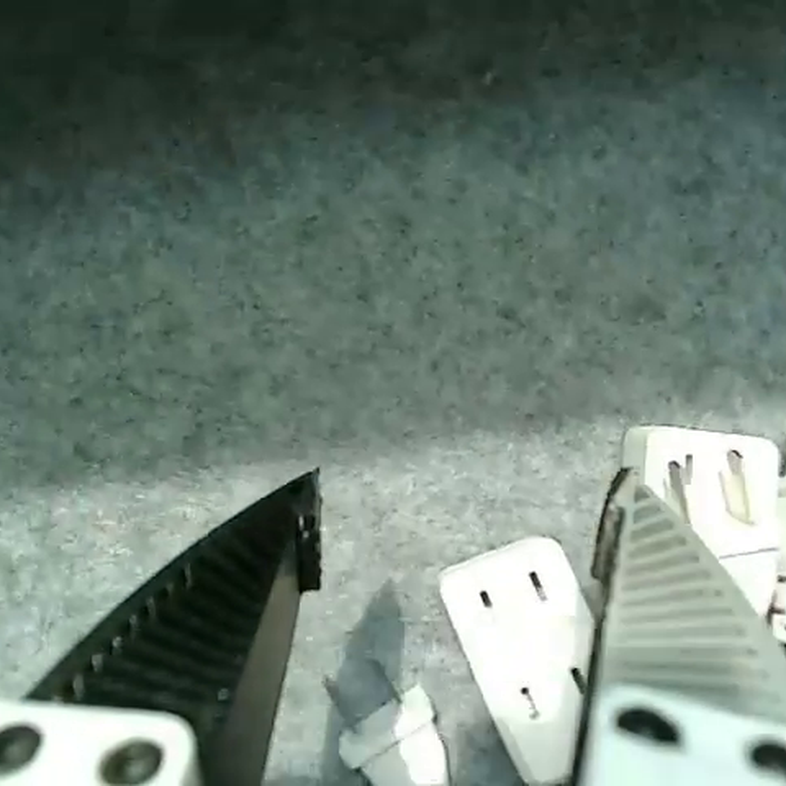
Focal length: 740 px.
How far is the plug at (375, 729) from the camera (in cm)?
17.4
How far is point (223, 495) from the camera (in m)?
0.178
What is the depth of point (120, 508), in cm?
17.9
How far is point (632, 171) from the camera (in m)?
0.178
